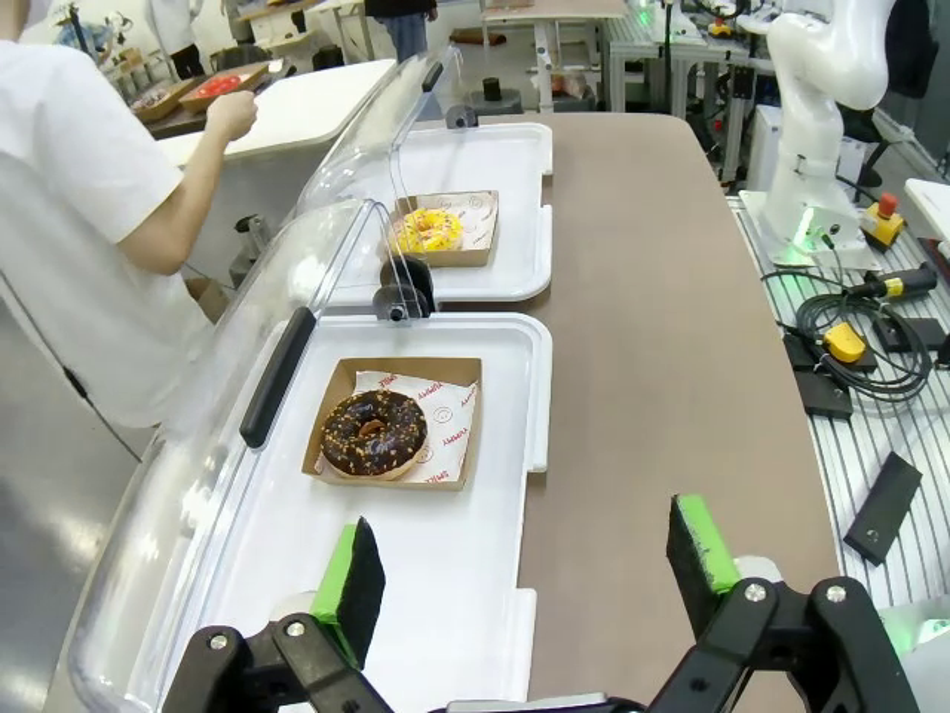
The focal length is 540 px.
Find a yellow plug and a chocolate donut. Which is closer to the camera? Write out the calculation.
Yellow plug: pixel (842, 340), depth ~ 63.3 cm
Chocolate donut: pixel (374, 431), depth ~ 45.3 cm
Depths: 45.3 < 63.3
Answer: chocolate donut
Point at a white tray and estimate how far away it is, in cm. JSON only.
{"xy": [506, 159], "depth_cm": 81.3}
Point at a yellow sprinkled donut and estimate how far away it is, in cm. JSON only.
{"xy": [426, 230], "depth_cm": 65.3}
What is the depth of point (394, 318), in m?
0.539
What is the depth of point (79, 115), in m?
0.405
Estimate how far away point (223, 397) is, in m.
0.313
